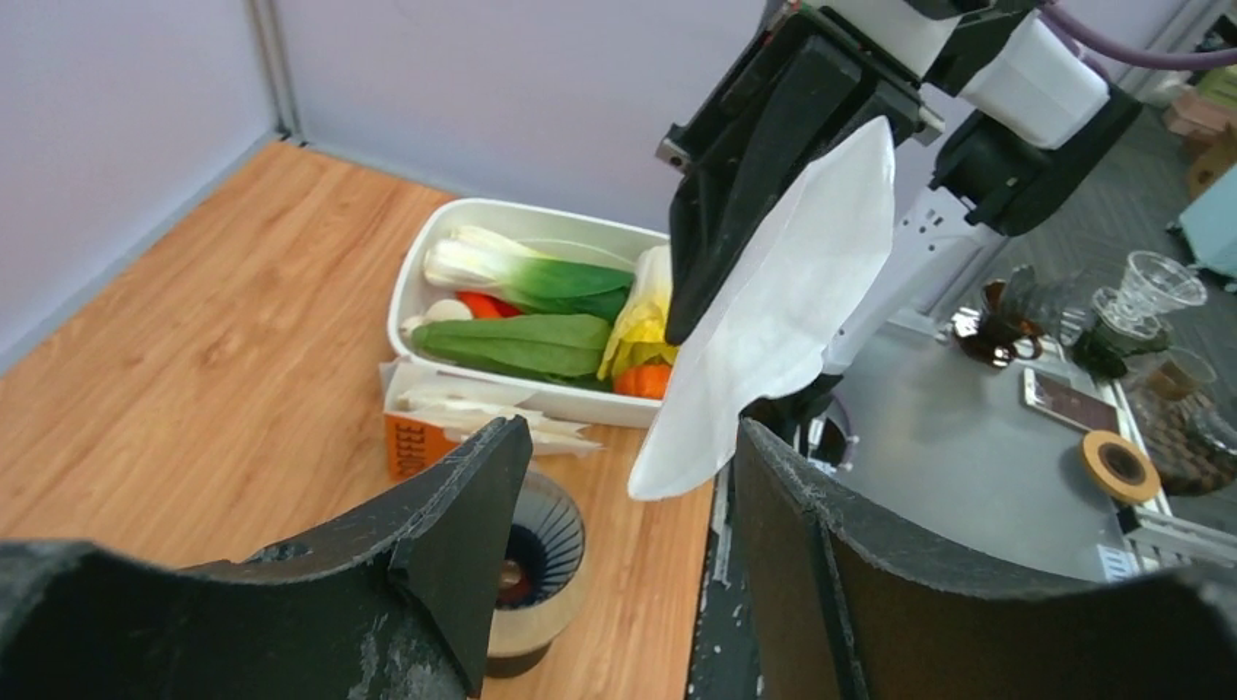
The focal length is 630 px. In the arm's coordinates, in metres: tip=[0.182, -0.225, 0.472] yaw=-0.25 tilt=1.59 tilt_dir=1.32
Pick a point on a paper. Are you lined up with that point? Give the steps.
Paper: pixel (813, 258)
Spot straight below the gripper: below the picture
Offset right in the picture ≈ 0.054 m
Offset up in the picture ≈ 0.057 m
Picture right, in the arm's axes = (cos(yaw), sin(yaw)) = (cos(-0.25), sin(-0.25)) = (0.969, -0.247)
Picture up, in the arm's axes = (-sin(yaw), cos(yaw)) = (0.247, 0.969)
Move = offset right × picture right + offset up × picture up = 0.054 × (0.969, -0.247) + 0.057 × (0.247, 0.969) = (0.066, 0.042) m
New position = tip + move = (0.182, -0.225) + (0.066, 0.042) = (0.248, -0.183) m
Length of the move = √(0.066² + 0.042²) = 0.078 m
Lined up (within 0.02 m)? 0.078 ≥ 0.02, so no
